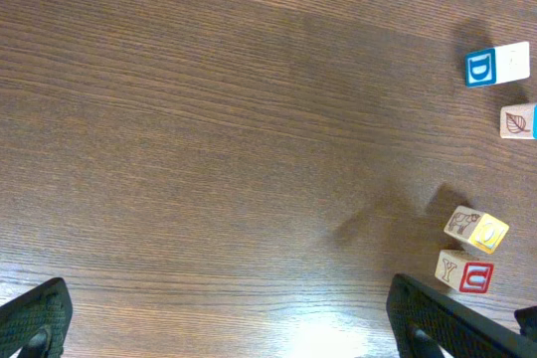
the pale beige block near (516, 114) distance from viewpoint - 29.0 centimeters
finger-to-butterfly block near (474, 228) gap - 29.3 centimeters
